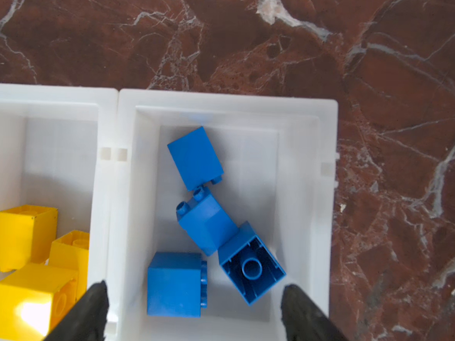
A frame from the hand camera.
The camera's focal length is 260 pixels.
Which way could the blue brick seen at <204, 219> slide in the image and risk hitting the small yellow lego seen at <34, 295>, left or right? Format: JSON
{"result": "left"}
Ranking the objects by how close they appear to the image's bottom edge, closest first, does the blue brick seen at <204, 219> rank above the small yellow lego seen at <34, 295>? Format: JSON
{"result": "no"}
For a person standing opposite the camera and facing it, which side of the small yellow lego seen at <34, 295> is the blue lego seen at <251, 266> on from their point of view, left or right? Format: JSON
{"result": "left"}
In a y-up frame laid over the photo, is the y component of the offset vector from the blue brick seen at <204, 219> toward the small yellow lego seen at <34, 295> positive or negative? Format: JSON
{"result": "negative"}
